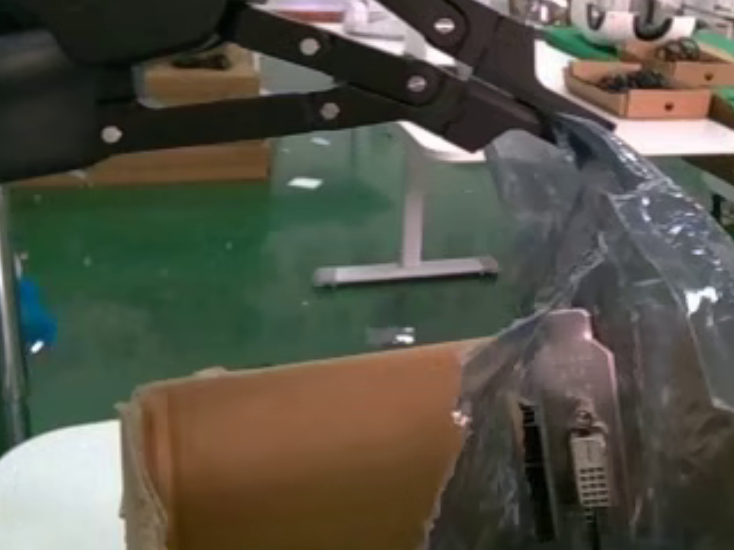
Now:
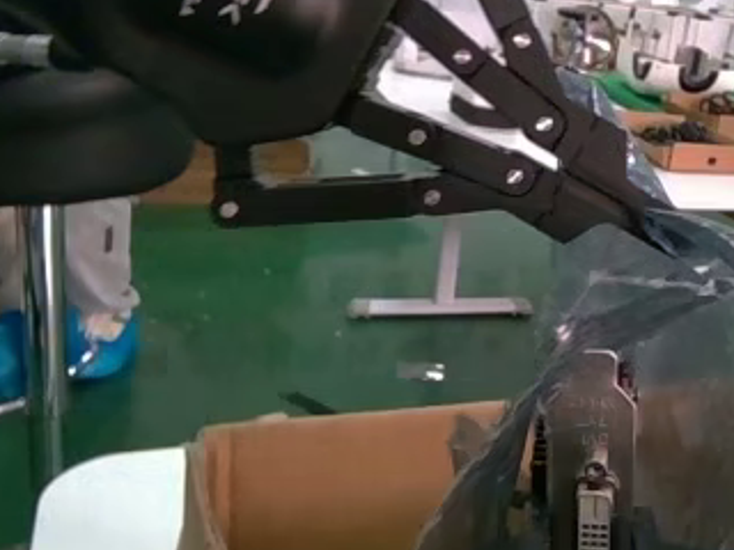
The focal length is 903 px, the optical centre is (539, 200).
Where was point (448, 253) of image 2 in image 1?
[412, 217]
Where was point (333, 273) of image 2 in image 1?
[298, 245]
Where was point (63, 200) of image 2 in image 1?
[1, 177]
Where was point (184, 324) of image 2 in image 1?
[148, 303]
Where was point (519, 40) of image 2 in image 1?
out of view
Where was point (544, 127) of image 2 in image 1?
[445, 29]
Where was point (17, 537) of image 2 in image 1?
out of view
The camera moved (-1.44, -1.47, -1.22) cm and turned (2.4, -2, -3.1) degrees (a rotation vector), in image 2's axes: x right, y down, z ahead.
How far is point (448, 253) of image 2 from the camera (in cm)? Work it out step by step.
Match in image 1: (412, 217)
Lens distortion: small
Without the rotation = (412, 217) rotated by (-2.4, 2, 3.1) degrees = (442, 249)
Parallax in x = 442 - 448 = -6 px, too small to triangulate
Depth by eye ≈ 257.4 cm
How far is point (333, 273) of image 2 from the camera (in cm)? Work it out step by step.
Match in image 1: (298, 245)
Lens distortion: small
Without the rotation = (298, 245) rotated by (-2.4, 2, 3.1) degrees = (328, 270)
Parallax in x = 328 - 333 = -5 px, too small to triangulate
Depth by eye ≈ 281.9 cm
